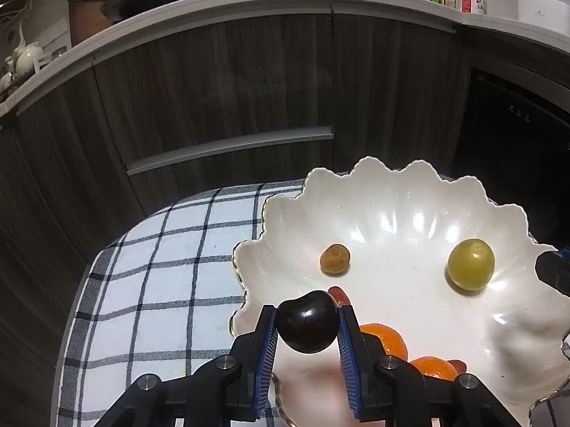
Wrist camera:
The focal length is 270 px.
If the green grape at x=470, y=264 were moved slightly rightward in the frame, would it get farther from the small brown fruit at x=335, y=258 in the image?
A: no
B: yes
B
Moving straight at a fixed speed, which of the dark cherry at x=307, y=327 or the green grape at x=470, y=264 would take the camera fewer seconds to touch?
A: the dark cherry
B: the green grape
A
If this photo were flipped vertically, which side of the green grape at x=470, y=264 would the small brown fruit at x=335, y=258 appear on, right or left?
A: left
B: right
A
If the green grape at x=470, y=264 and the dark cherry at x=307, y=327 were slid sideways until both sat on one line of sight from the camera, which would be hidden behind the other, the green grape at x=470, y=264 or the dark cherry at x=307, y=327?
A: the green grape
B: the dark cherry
A
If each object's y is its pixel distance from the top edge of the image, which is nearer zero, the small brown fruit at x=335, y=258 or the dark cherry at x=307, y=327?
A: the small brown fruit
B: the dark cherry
A
